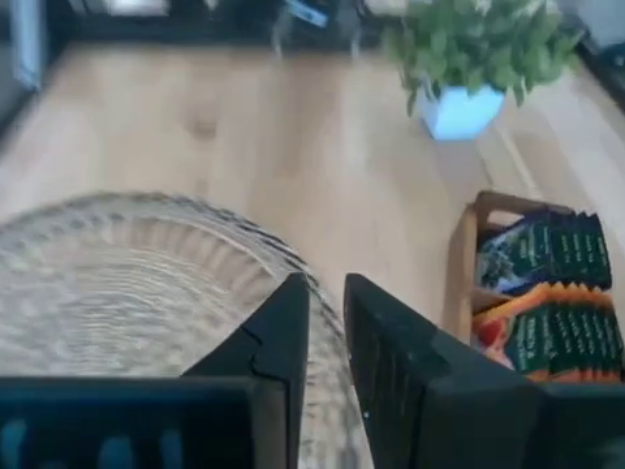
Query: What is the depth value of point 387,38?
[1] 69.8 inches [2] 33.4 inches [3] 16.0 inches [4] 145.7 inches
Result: 3
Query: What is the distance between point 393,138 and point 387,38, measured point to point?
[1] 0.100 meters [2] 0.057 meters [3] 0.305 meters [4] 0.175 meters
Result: 1
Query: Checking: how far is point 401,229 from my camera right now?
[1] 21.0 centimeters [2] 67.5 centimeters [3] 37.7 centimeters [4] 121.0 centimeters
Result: 3
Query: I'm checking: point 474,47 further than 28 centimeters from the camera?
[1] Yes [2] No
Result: 1
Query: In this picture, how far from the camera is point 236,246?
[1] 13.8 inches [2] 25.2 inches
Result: 1
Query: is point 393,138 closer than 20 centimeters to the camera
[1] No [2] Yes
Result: 1
